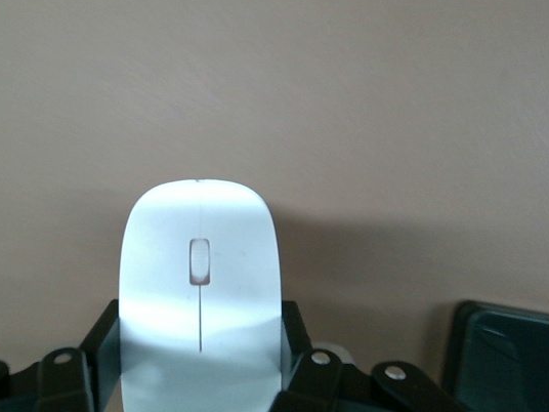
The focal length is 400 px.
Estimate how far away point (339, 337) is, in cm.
21.8
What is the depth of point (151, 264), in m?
0.139
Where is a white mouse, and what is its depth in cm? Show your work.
Position in the image: (200, 281)
Edges: (119, 296), (280, 296)
Apparent size = 280 − 119 = 161 px
Real size ≈ 5.6 cm
Distance = focal length × real size ÷ apparent size = 400 × 5.6 ÷ 161 = 13.9 cm
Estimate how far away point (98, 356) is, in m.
0.123
